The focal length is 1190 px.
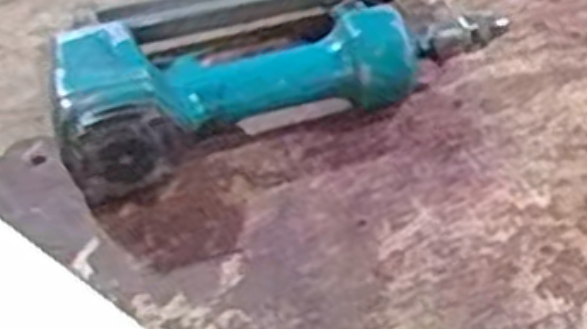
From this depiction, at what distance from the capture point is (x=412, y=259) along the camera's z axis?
590 millimetres

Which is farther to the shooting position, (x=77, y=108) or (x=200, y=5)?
(x=200, y=5)

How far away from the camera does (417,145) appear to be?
657 millimetres

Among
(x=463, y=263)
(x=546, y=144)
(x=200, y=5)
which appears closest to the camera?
(x=463, y=263)

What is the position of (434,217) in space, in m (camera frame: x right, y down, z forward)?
(0.072, 0.027, 0.611)

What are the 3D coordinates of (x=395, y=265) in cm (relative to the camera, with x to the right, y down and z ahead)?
(5.0, 5.0, 58.9)

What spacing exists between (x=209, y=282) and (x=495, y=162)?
0.165 m

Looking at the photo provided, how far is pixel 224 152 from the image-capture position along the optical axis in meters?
0.668

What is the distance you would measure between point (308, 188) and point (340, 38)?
0.088m

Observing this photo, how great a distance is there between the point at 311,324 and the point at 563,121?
0.638 ft

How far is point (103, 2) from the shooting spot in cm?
81.5

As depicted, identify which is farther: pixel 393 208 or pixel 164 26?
pixel 164 26

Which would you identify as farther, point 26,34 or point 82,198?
point 26,34

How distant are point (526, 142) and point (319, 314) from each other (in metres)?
0.161

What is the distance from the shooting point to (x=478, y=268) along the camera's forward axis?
0.579 m

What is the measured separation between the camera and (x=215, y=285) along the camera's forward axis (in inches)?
23.38

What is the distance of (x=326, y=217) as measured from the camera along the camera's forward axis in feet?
2.041

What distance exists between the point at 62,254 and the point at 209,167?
93 mm

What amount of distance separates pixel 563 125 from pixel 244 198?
180 millimetres

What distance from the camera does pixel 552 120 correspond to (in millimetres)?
658

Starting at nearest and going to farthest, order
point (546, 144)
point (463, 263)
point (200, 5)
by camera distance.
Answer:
point (463, 263) → point (546, 144) → point (200, 5)

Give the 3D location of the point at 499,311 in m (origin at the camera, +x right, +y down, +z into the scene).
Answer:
(0.096, 0.069, 0.556)

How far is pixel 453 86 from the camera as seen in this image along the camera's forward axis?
694mm
